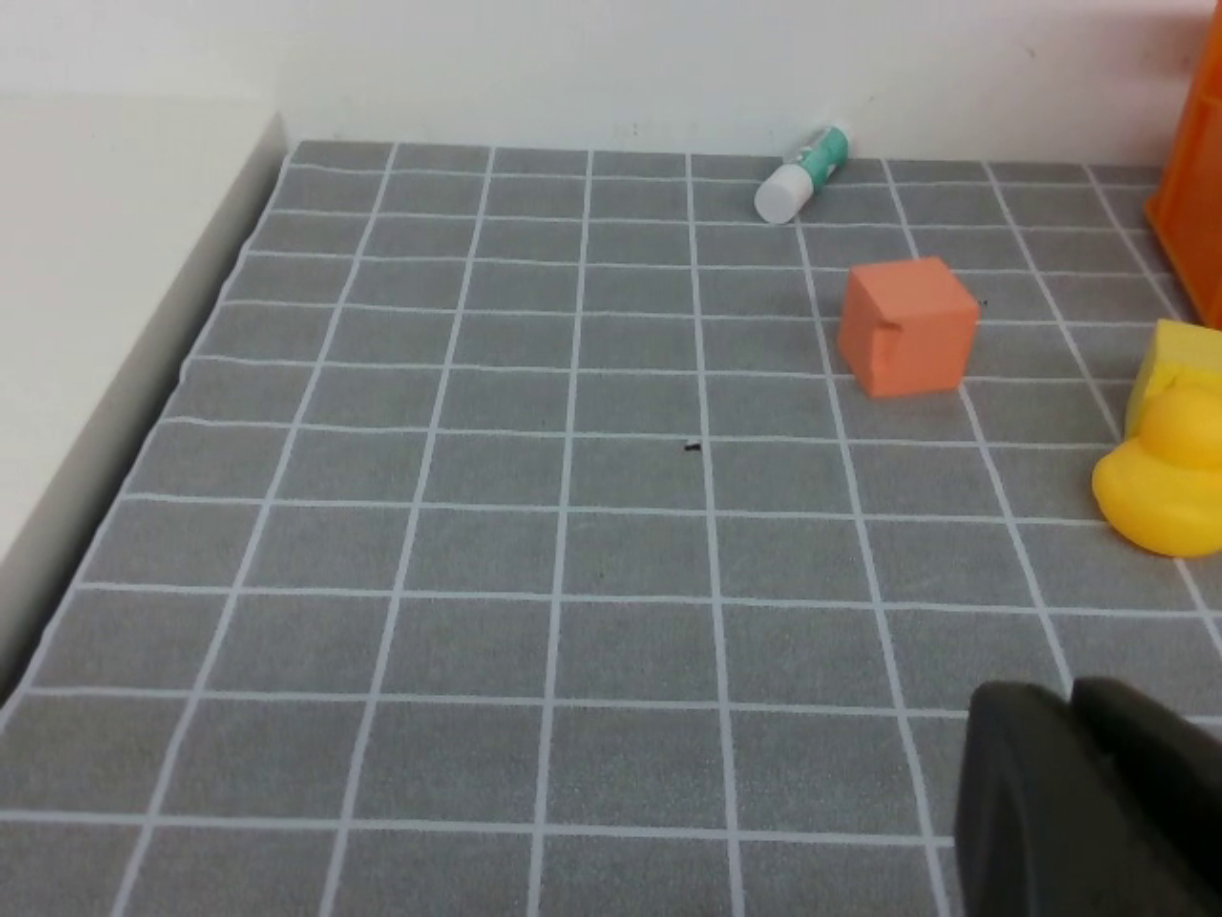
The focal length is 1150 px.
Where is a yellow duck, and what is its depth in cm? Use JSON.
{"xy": [1156, 486], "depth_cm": 37.8}
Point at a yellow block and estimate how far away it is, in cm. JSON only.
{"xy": [1186, 352], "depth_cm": 40.5}
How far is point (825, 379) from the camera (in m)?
0.460
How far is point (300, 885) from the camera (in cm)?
29.0
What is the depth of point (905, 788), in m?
0.313
